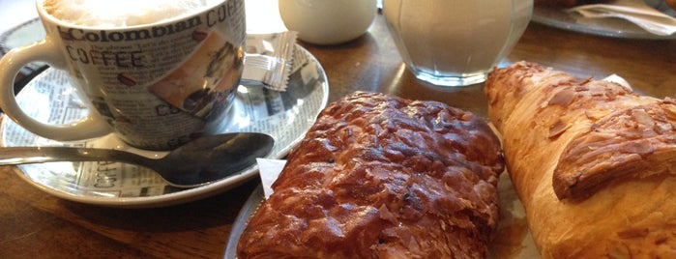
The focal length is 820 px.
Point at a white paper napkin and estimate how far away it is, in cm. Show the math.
Position in the image: (269, 173)
Edges: (265, 197), (272, 159)
Apparent size = √((272 − 265)² + (197 − 159)²) = 39 px
True size ≈ 1.5 cm
Depth = focal length × true size ÷ apparent size = 820 × 1.5 ÷ 39 = 31.5 cm
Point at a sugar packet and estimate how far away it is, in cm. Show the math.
Position in the image: (269, 59)
Edges: (259, 83), (281, 32)
Apparent size = √((281 − 259)² + (83 − 32)²) = 56 px
True size ≈ 2.9 cm
Depth = focal length × true size ÷ apparent size = 820 × 2.9 ÷ 56 = 42.5 cm
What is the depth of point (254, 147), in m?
0.34
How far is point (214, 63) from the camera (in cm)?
34.7
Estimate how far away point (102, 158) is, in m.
0.34
